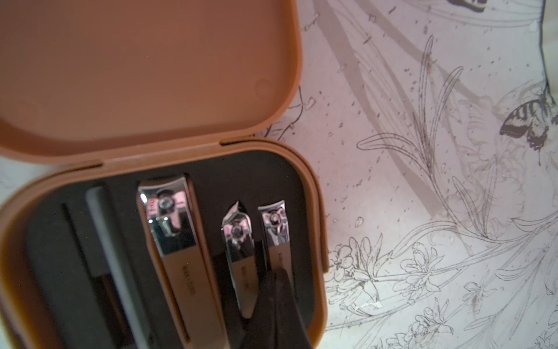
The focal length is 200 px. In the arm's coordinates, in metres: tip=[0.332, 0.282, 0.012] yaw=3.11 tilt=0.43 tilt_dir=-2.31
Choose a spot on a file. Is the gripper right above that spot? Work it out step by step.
File: at (106, 229)
Spot straight below the gripper: (271, 270)
Offset right in the image ≈ -0.065 m
Offset up in the image ≈ 0.033 m
Image right, in the arm's axes = (cos(yaw), sin(yaw)) = (cos(3.11), sin(3.11)) = (-1.000, 0.032)
Image up, in the arm's axes = (-sin(yaw), cos(yaw)) = (-0.032, -1.000)
Move = offset right * image right + offset up * image up = -0.065 * (-1.000, 0.032) + 0.033 * (-0.032, -1.000) = (0.064, -0.035) m
New position = tip + move = (0.332, 0.282) + (0.064, -0.035) = (0.396, 0.247) m
Length of the move = sqrt(0.064^2 + (-0.035)^2) = 0.073 m
Lined up (within 0.02 m)? 0.073 >= 0.02, so no
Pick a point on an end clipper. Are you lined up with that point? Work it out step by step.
End clipper: at (276, 229)
Spot straight below the gripper: (271, 270)
Offset right in the image ≈ -0.002 m
Offset up in the image ≈ 0.028 m
Image right, in the arm's axes = (cos(yaw), sin(yaw)) = (cos(3.11), sin(3.11)) = (-1.000, 0.032)
Image up, in the arm's axes = (-sin(yaw), cos(yaw)) = (-0.032, -1.000)
Move = offset right * image right + offset up * image up = -0.002 * (-1.000, 0.032) + 0.028 * (-0.032, -1.000) = (0.001, -0.028) m
New position = tip + move = (0.332, 0.282) + (0.001, -0.028) = (0.333, 0.254) m
Length of the move = sqrt(0.001^2 + (-0.028)^2) = 0.028 m
Lined up (within 0.02 m)? 0.028 >= 0.02, so no
